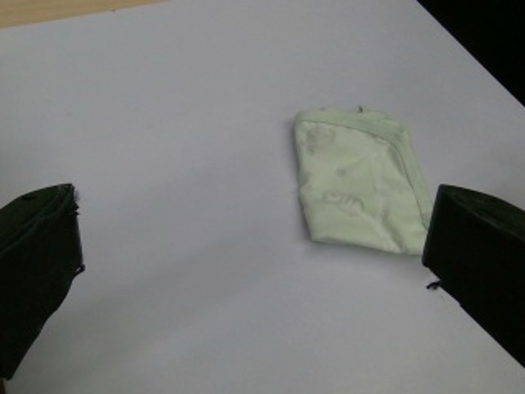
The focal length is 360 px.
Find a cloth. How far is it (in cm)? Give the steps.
Location: (358, 179)
Edges: (297, 184), (422, 180)
Apparent size = sqrt((422 - 297)^2 + (184 - 180)^2) = 125 px
Actual size ≈ 10.9 cm
Depth = focal length * actual size / apparent size = 360 * 10.9 / 125 = 31.4 cm
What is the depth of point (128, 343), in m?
0.219
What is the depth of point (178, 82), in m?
0.321
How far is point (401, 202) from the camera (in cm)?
28.7
